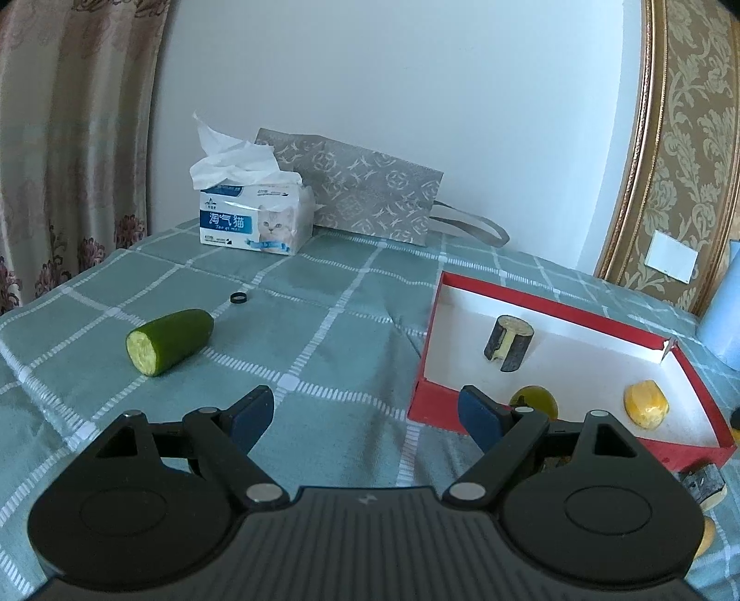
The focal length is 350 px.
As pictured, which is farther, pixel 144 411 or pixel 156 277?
pixel 156 277

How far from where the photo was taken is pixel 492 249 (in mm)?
597

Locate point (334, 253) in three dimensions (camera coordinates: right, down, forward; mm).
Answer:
(-43, -71, 444)

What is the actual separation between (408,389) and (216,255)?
0.276 metres

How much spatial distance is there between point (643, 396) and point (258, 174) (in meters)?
0.472

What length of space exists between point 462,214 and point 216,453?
0.594m

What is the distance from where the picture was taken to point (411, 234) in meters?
0.498

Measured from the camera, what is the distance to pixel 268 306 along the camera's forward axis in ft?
0.996

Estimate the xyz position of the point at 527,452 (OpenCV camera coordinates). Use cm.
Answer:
(3.9, 3.5, 7.3)

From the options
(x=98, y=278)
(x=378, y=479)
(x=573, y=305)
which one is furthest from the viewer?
(x=573, y=305)

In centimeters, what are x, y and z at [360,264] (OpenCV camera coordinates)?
(-0.9, -5.4, 42.1)

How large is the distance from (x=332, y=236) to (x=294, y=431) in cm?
35.9

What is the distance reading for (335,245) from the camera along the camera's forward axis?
472 millimetres

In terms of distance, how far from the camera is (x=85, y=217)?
673mm

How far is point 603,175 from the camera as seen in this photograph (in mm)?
649

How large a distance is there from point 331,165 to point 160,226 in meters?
0.759

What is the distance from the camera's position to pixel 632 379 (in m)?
0.283

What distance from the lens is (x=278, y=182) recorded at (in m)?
0.383

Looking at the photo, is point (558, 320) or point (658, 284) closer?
point (558, 320)

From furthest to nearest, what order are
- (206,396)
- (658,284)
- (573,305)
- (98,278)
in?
1. (658,284)
2. (573,305)
3. (98,278)
4. (206,396)

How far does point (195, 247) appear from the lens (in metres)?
0.394

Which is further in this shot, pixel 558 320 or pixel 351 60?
pixel 351 60

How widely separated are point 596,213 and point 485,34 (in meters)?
0.497
